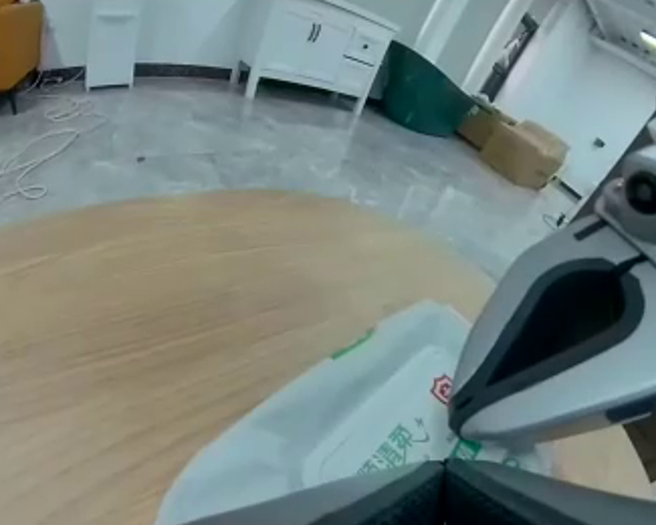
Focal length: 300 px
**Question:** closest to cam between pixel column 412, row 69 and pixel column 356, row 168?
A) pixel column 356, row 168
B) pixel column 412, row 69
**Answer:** A

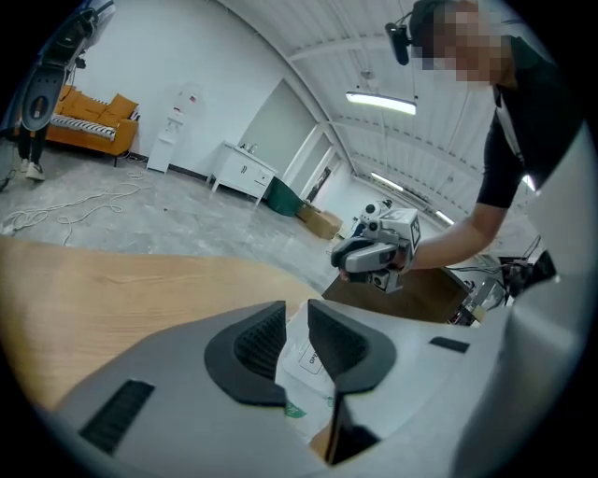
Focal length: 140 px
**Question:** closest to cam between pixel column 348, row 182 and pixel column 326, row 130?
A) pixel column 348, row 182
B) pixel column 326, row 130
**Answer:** B

